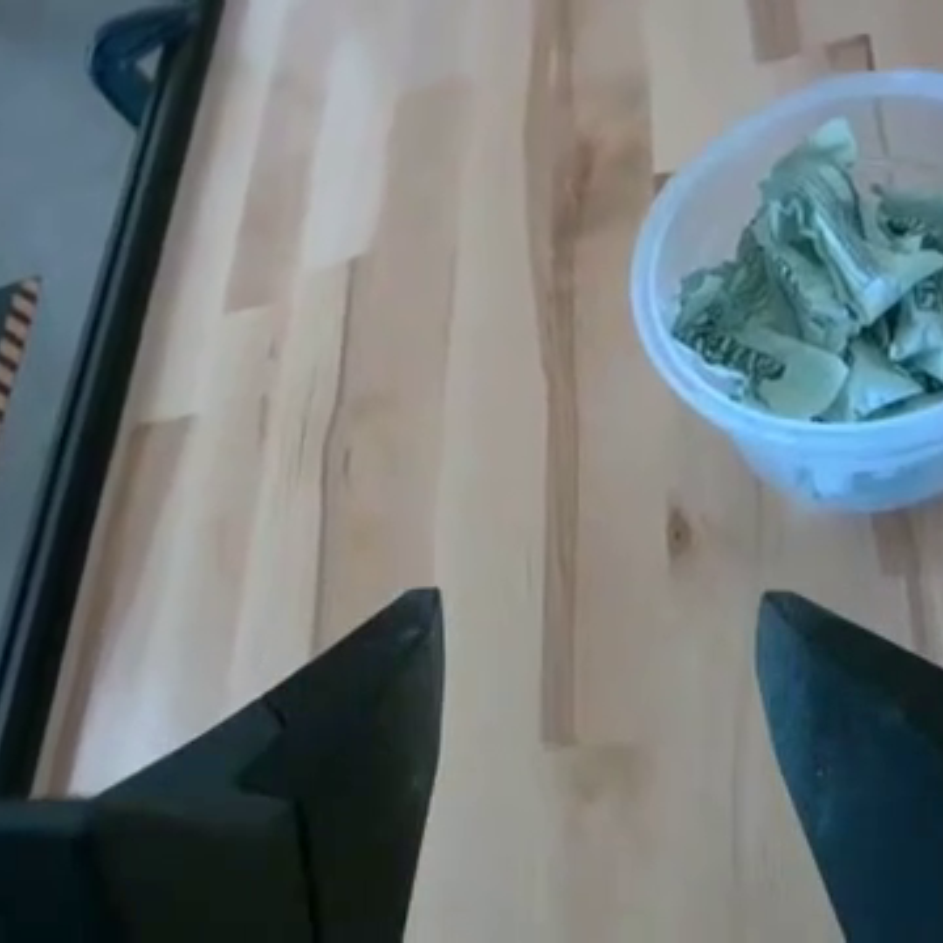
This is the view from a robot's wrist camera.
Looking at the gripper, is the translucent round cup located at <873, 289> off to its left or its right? right
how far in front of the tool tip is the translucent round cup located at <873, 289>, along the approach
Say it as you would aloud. ten centimetres
